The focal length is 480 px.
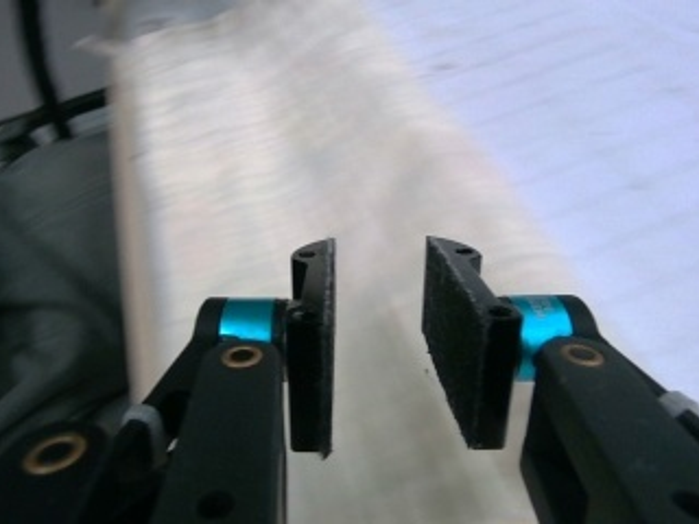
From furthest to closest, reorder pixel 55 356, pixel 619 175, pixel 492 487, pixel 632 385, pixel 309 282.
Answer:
pixel 55 356, pixel 619 175, pixel 492 487, pixel 309 282, pixel 632 385

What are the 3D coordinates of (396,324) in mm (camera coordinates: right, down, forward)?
(16, 21, 164)

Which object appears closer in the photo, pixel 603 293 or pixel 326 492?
pixel 326 492

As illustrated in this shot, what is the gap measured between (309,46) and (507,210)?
157 millimetres

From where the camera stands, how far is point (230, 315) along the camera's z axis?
0.078m

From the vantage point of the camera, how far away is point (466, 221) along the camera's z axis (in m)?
0.185

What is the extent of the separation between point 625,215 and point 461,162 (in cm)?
6.5

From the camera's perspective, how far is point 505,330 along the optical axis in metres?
0.074

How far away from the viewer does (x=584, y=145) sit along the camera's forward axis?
200 mm

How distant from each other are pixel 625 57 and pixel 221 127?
0.648 feet

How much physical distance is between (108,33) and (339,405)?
0.994 ft

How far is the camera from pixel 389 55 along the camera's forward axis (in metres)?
0.254

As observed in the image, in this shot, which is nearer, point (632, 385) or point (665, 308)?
point (632, 385)

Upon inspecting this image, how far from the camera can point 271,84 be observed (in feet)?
0.830

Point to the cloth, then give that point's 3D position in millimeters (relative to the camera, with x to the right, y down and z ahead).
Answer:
(306,143), at (-20, -56, 223)

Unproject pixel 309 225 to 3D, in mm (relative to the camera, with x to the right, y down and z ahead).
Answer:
(-17, -15, 194)

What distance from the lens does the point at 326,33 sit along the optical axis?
0.274 metres

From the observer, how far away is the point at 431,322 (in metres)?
0.103
